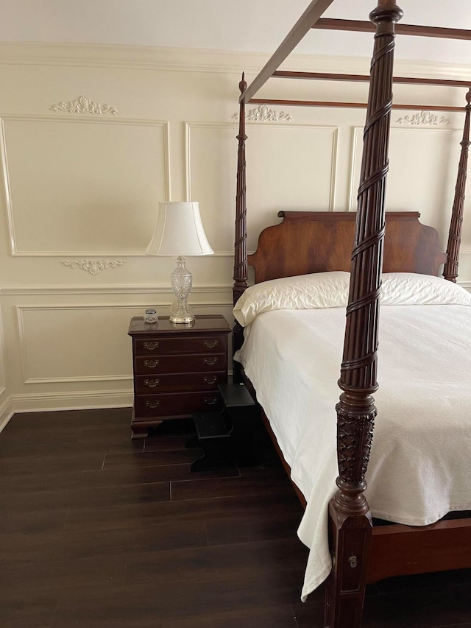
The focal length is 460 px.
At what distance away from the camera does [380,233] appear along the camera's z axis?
49.2 inches

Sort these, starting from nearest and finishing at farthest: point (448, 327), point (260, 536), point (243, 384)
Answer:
point (260, 536) → point (448, 327) → point (243, 384)

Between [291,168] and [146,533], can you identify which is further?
[291,168]

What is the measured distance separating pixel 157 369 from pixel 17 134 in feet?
5.84

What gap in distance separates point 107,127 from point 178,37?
72 centimetres

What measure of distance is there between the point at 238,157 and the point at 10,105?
59.1 inches

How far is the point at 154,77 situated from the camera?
3045mm

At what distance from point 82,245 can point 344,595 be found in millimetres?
2609

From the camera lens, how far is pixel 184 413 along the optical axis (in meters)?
2.97

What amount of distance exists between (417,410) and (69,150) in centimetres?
269

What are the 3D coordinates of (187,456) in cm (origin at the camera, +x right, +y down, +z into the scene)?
(-29, 85, 272)

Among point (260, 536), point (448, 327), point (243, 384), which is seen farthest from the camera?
point (243, 384)

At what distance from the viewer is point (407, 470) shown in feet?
4.78

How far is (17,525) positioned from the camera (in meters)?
2.11

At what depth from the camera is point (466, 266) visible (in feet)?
12.1

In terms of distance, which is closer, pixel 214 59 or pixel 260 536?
pixel 260 536

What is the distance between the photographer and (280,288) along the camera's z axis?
9.77 ft

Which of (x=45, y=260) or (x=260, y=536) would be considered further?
(x=45, y=260)

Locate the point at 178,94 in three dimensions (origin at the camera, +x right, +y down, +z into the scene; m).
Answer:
(-0.38, -1.48, 3.09)

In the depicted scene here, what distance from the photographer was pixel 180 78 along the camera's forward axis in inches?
121

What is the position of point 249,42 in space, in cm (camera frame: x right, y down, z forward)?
(9, -172, 290)

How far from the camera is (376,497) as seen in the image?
4.85 feet

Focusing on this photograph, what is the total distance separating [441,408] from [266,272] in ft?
6.36
